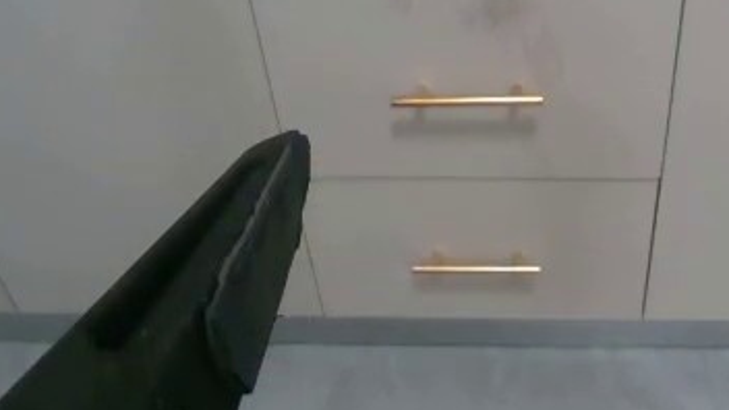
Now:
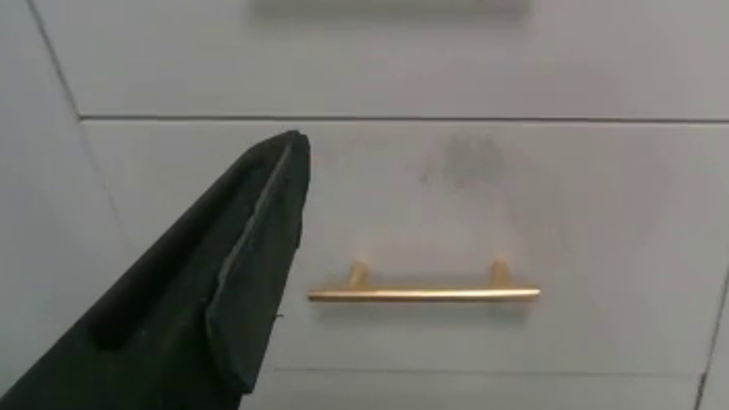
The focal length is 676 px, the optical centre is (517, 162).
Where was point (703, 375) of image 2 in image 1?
[659, 178]
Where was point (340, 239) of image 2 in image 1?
[410, 67]
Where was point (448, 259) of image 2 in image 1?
[482, 83]
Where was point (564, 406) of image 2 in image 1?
[561, 209]
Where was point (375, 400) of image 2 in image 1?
[426, 207]
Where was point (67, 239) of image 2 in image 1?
[226, 69]
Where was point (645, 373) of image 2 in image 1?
[618, 179]
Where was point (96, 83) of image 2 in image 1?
out of view
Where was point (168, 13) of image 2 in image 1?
out of view
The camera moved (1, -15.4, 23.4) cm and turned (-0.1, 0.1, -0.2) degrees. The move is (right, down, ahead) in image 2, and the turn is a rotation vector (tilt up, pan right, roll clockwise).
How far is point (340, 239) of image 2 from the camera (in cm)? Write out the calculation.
In image 1: (410, 67)
Lens distortion: small
Without the rotation = (410, 67) rotated by (0.1, -0.1, 0.2) degrees = (409, 65)
Parallax in y = 65 - 239 = -174 px
Pixels from centre = 65 - 162 = -97 px
Depth = (focal length * move down - pixels from centre * move ahead) / parallax = (676 * (-15.4) - (-97) * 23.4) / (-174) = (-10410.4 - (-2269.8)) / (-174) = -8140.6 / (-174) = 46.8 cm
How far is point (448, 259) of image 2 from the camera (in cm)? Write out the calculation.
In image 1: (482, 83)
Lens distortion: small
Without the rotation = (482, 83) rotated by (0.1, -0.1, 0.2) degrees = (481, 82)
Parallax in y = 82 - 259 = -177 px
Pixels from centre = 82 - 162 = -80 px
Depth = (focal length * move down - pixels from centre * move ahead) / parallax = (676 * (-15.4) - (-80) * 23.4) / (-177) = (-10410.4 - (-1872)) / (-177) = -8538.4 / (-177) = 48.2 cm
